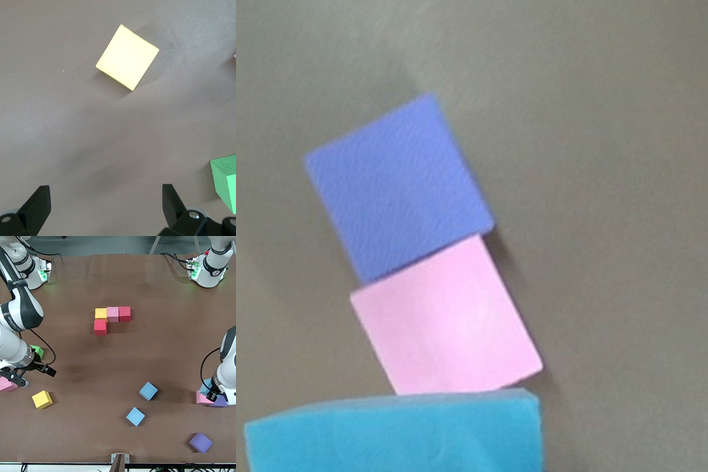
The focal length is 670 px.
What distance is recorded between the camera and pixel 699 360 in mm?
327

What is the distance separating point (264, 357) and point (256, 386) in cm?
1.6

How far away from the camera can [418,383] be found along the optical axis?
0.27 m

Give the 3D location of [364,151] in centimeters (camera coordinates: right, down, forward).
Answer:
(-4.4, -3.5, 27.7)

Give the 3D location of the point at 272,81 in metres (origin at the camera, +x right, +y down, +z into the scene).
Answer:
(-0.101, -0.078, 0.340)

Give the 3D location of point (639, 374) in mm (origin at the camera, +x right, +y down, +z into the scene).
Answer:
(82, 68, 328)

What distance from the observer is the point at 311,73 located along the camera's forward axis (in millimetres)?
339

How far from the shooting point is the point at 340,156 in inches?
10.92

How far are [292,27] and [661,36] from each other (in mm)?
183

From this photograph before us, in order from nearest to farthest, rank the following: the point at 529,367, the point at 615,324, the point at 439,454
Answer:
the point at 439,454 → the point at 529,367 → the point at 615,324

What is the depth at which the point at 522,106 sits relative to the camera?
0.33 m

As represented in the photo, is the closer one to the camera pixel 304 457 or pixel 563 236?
pixel 304 457

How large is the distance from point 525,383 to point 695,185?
0.13 metres

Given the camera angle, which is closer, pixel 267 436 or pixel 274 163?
pixel 267 436

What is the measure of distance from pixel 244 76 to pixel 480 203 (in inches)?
6.00

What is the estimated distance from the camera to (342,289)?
13.21 inches

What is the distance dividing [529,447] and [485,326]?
14.0 cm

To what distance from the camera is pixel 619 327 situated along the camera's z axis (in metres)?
0.33

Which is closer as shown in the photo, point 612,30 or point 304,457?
point 304,457

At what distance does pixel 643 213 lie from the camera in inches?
13.00

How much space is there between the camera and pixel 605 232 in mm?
331

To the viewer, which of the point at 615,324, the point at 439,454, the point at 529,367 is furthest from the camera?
the point at 615,324

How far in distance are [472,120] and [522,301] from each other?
0.09 m
